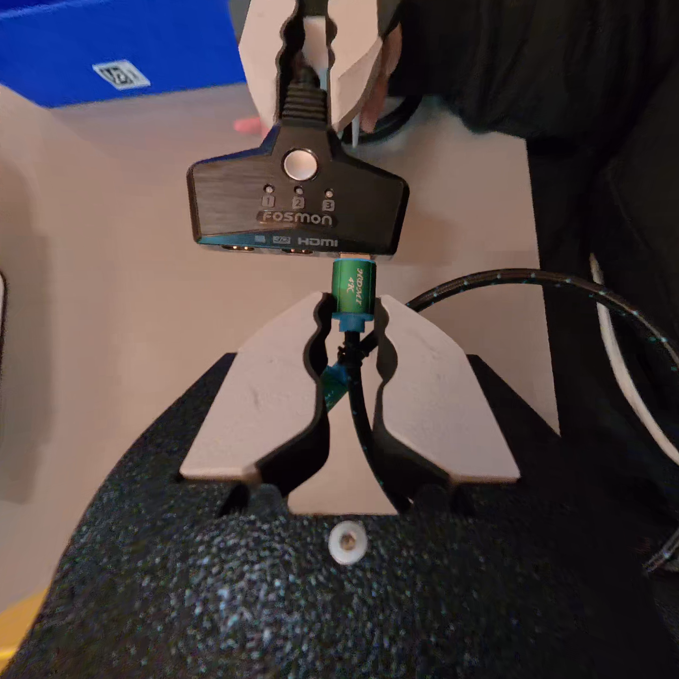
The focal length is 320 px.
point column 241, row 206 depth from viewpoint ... 0.142 metres
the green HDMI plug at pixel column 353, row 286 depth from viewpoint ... 0.137 metres
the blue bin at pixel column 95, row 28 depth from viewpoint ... 0.262 metres
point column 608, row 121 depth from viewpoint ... 0.262 metres
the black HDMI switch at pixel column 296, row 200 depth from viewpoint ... 0.142 metres
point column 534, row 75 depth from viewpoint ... 0.233 metres
